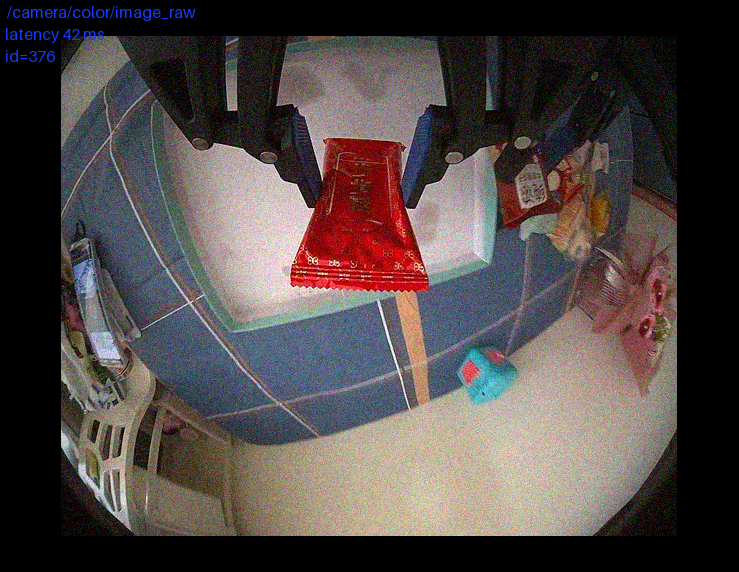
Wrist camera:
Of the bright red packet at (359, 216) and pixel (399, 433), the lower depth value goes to the bright red packet at (359, 216).
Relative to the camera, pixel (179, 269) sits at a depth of 19 cm.
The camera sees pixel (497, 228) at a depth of 26 cm.
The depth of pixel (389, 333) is 29 cm.
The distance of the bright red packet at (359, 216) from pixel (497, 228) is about 22 cm.
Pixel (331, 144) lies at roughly 12 cm from the camera.
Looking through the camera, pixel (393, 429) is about 40 cm away.
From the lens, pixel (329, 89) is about 16 cm away.
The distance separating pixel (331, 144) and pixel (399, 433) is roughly 49 cm.
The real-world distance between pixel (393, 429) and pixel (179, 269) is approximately 46 cm.
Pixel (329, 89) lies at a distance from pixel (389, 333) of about 28 cm.
